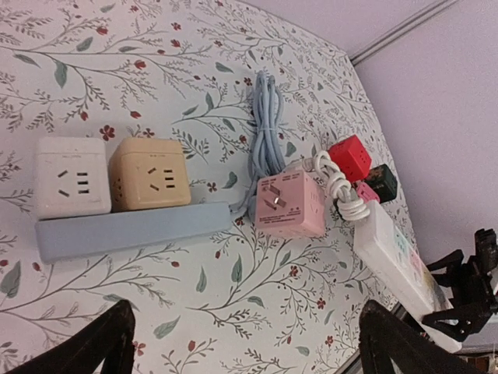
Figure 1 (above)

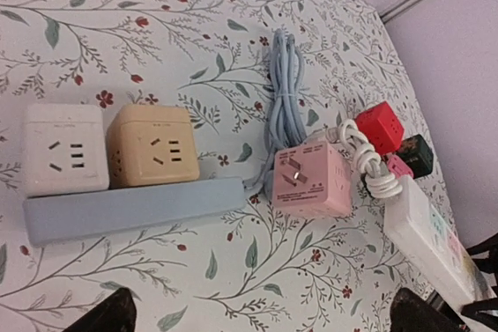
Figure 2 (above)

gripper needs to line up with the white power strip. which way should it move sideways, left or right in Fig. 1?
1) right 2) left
1)

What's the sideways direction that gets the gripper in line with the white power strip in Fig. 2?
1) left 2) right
2)

